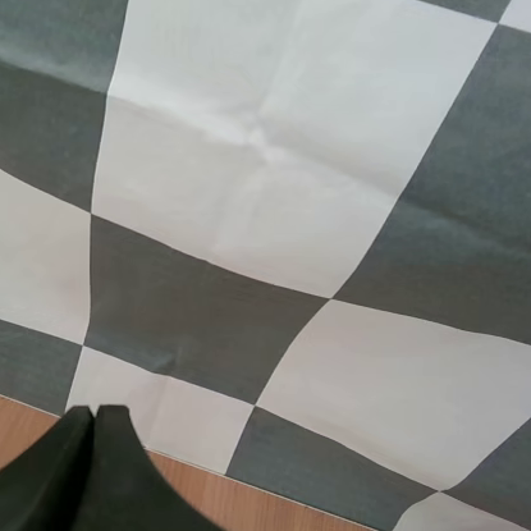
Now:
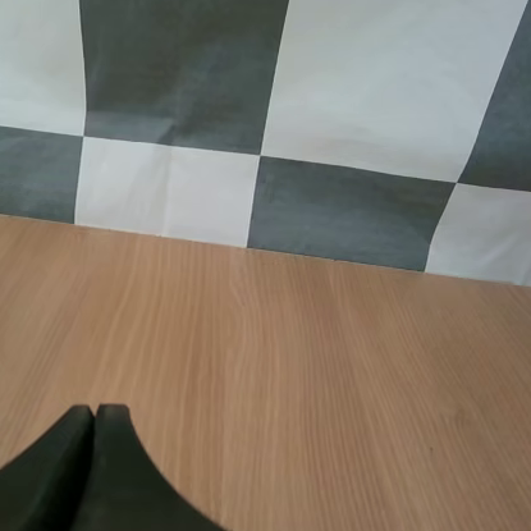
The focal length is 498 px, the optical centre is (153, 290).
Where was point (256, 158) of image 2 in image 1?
[250, 406]
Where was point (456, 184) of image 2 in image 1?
[438, 492]
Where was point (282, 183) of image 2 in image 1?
[271, 431]
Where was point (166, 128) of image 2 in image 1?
[167, 360]
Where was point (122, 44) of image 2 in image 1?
[129, 301]
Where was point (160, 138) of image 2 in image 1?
[159, 367]
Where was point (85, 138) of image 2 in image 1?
[84, 347]
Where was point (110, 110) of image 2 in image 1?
[112, 332]
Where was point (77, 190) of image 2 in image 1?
[71, 390]
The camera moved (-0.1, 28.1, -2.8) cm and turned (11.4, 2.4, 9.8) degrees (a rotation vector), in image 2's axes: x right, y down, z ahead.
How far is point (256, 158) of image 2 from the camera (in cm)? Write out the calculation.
Same point in image 1: (250, 406)
Lens distortion: small
With the camera's turn undone = (250, 406) rotated by (-11.4, -2.4, -9.8) degrees = (262, 497)
Parallax in y = 497 - 158 = 339 px
Pixels from centre = 497 - 290 = 207 px
Depth = (focal length * move down - pixels from centre * move ahead) / parallax = (498 * 28.1 - 207 * (-2.8)) / 339 = (13993.8 - (-579.6)) / 339 = 14573.4 / 339 = 43.0 cm
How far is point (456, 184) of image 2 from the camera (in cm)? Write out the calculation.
Same point in image 1: (438, 492)
Lens distortion: small
With the camera's turn undone = (438, 492) rotated by (-11.4, -2.4, -9.8) degrees = (478, 555)
Parallax in y = 555 - 184 = 371 px
Pixels from centre = 555 - 290 = 265 px
Depth = (focal length * move down - pixels from centre * move ahead) / parallax = (498 * 28.1 - 265 * (-2.8)) / 371 = (13993.8 - (-742)) / 371 = 14735.8 / 371 = 39.7 cm
